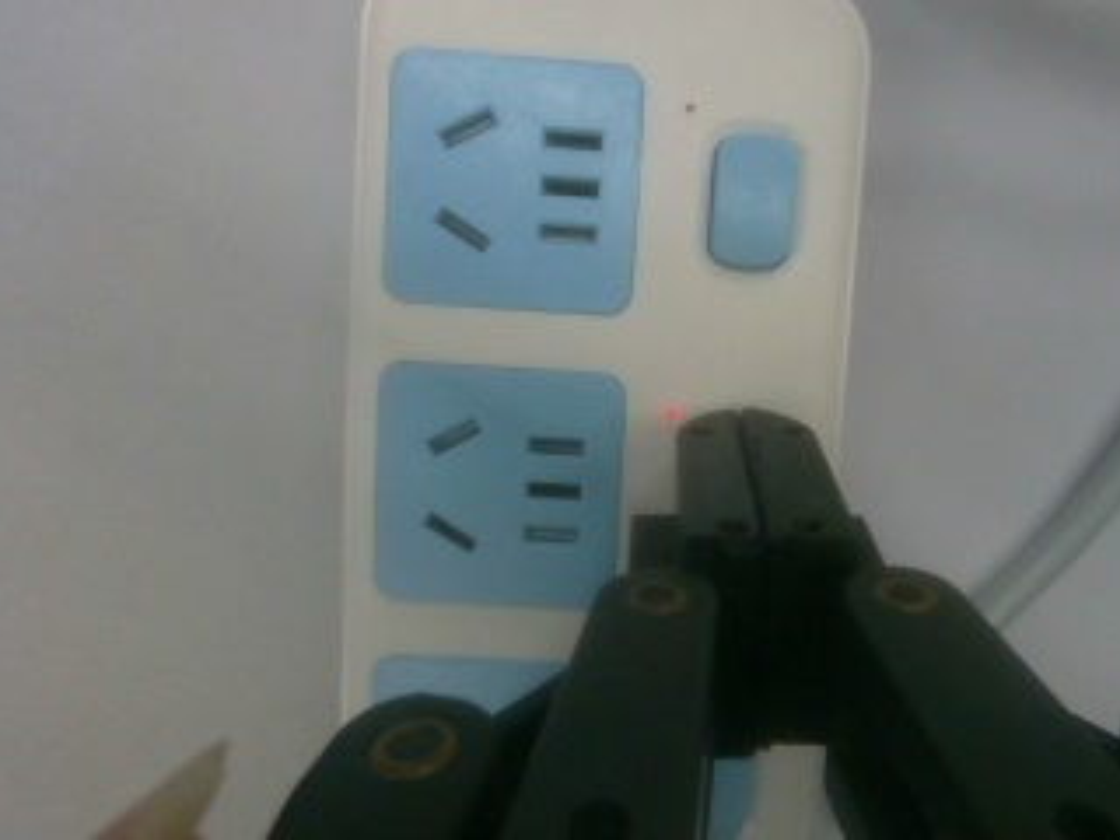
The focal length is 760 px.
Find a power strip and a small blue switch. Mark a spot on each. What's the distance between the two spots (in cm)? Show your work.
Power strip: pixel (614, 141), depth ≈ 10.4 cm
Small blue switch: pixel (757, 159), depth ≈ 10.5 cm
Gap across the image ≈ 2.0 cm
Depth gap = 10.5 - 10.4 = 0.1 cm
Total distance = sqrt(gap across the image^2 + depth gap^2) = sqrt(2.0^2 + 0.1^2) = 2.0 cm
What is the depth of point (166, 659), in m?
0.137
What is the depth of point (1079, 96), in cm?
13.5
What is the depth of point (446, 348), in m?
0.106
